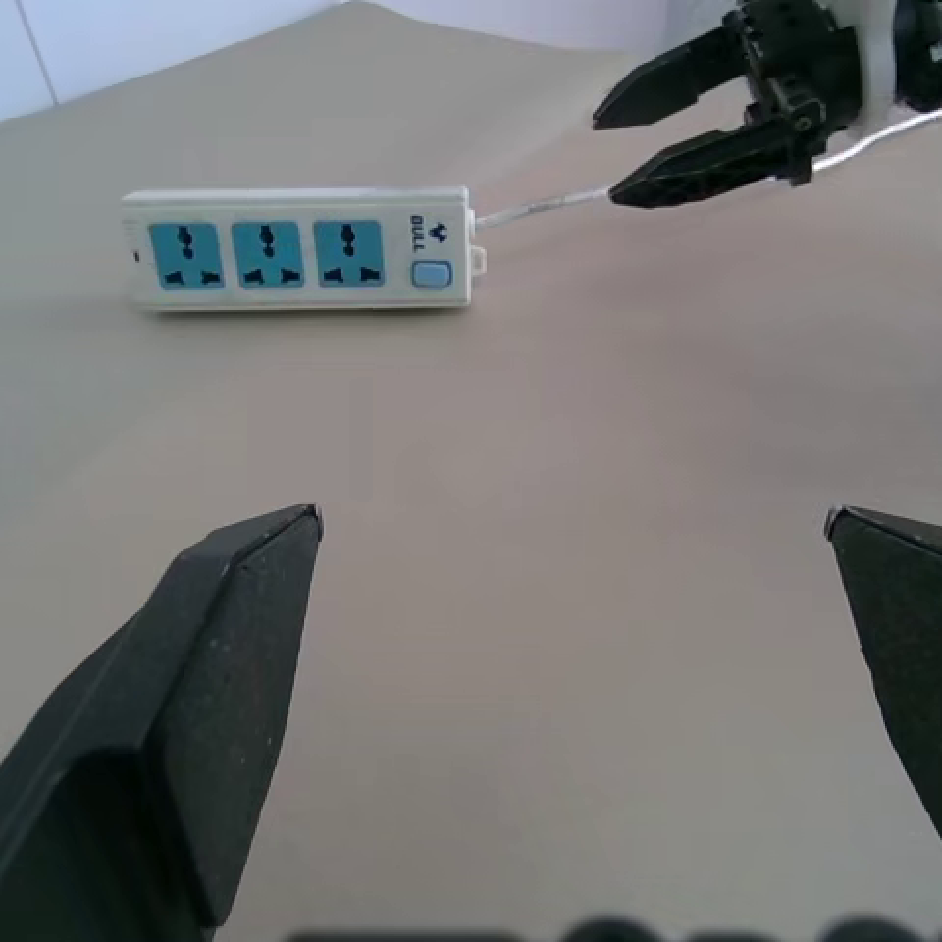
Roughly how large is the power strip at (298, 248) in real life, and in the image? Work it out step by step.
True size ≈ 16.6 cm
Opposite edges: (130, 250), (474, 247)
Size in pixels = √((474 - 130)² + (250 - 247)²) = 344 px
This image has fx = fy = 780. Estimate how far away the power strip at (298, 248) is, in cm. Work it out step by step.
Depth = focal length × true size / size in pixels = 780 × 16.6 / 344 = 37.6 cm
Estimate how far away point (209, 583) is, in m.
0.073
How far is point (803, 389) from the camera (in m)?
0.362
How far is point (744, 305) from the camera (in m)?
0.411
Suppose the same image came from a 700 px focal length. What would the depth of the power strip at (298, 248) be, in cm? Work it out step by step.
Depth = focal length × true size / size in pixels = 700 × 16.6 / 344 = 33.8 cm
